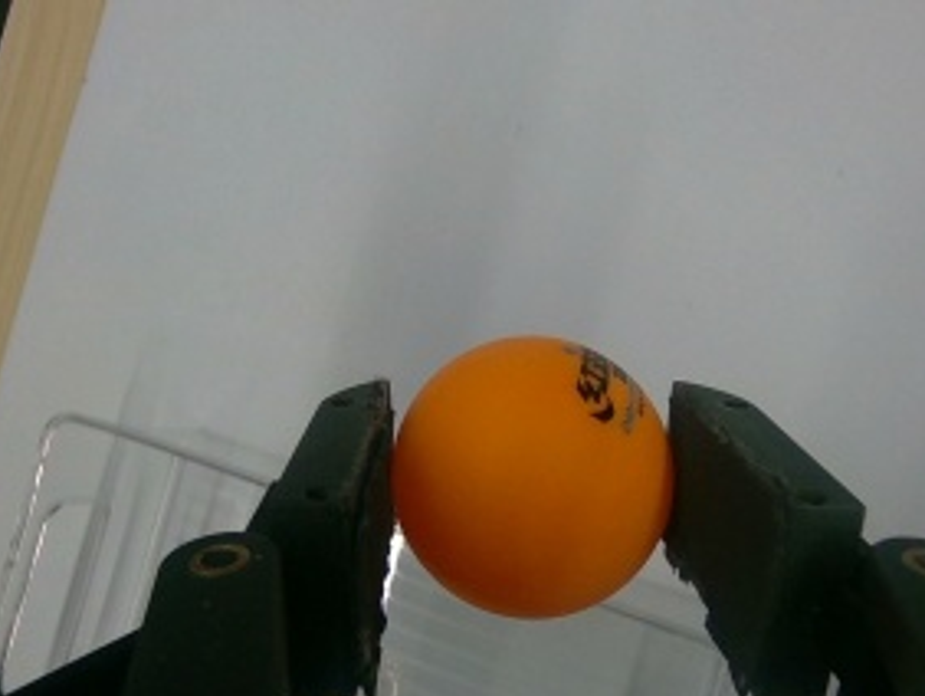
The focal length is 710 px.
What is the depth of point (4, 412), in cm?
38.3
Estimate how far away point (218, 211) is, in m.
0.35
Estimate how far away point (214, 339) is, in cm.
34.6
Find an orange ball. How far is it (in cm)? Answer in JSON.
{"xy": [533, 454], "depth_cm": 7.9}
